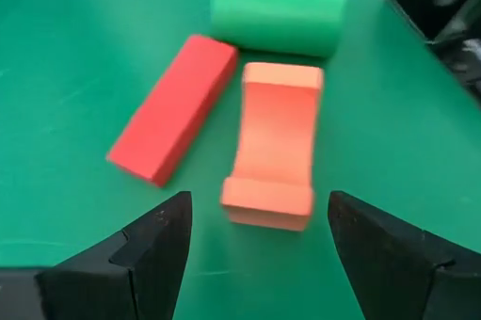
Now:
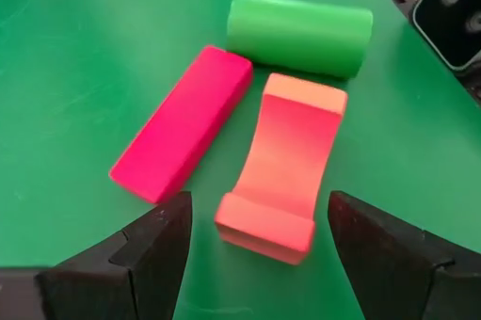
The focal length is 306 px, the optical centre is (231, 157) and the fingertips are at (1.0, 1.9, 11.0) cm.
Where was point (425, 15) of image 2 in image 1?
out of view
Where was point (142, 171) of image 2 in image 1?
[137, 153]
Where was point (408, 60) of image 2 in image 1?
[385, 36]
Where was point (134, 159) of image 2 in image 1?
[129, 142]
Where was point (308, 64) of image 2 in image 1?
[289, 47]
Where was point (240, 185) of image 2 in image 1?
[237, 167]
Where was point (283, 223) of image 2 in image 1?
[283, 194]
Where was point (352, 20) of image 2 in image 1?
[327, 2]
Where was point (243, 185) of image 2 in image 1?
[239, 167]
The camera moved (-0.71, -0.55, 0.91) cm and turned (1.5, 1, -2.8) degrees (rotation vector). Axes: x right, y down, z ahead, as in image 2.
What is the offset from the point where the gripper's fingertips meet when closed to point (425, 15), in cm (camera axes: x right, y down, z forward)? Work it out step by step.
Match in image 1: out of view, so can't triangulate
Depth by eye ≈ 14.3 cm
Right of the camera = (x - centre x) × depth / focal length = (425 - 231) × 14.3 / 306 = 9.1 cm
Down from the camera = (y - centre y) × depth / focal length = (15 - 157) × 14.3 / 306 = -6.6 cm
From the fingertips = (right, down, depth) - fingertips = (9.1, -6.6, 14.3) - (1.0, 1.9, 11.0) = (8.1, -8.5, 3.3) cm
Would the fingertips close on that exact spot? no
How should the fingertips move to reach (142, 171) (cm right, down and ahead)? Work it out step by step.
Match in image 1: (137, 153)
Lens distortion: small
With the camera's turn undone = (137, 153) rotated by (-1.5, -1, 2.8) degrees = (131, 156)
Shift in y = 156 - 171 = -15 px
Pixels from centre = 156 - 157 = -1 px
Depth = (focal length × move down - pixels from centre × move ahead) / shift = (306 × (-0.55) - (-1) × 0.91) / (-15) = (-168.3 - (-0.91)) / (-15) = -167.39 / (-15) = 11.2 cm
Right of the camera = (x - centre x) × depth / focal length = (142 - 231) × 11.2 / 306 = -3.3 cm
Down from the camera = (y - centre y) × depth / focal length = (171 - 157) × 11.2 / 306 = 0.5 cm
From the fingertips = (right, down, depth) - fingertips = (-3.3, 0.5, 11.2) - (1.0, 1.9, 11.0) = (-4.3, -1.4, 0.2) cm
Would the fingertips close on that exact spot? maybe
